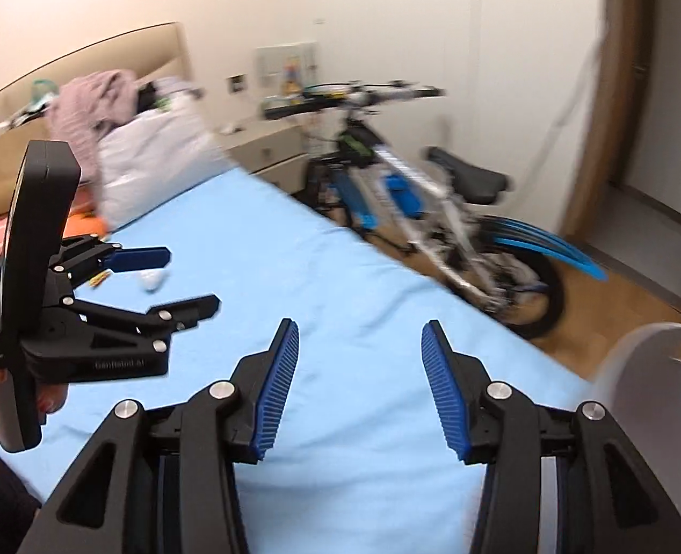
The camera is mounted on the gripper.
The range from the camera to pixel x=310, y=144 is 162.2cm.
The range from the camera to pixel x=437, y=273 is 112.4cm.
The range from the camera to pixel x=559, y=438 is 6.4cm.
The range from the camera to pixel x=576, y=251 is 67.2cm.
The range from the camera to pixel x=460, y=513 is 31.9cm.
The range from the camera to pixel x=245, y=498 is 35.4cm.
Taking depth into account, pixel x=437, y=273 and pixel x=460, y=513 are 88.6cm apart.
Along the camera's viewing axis, pixel x=417, y=243 is 107.0cm out.
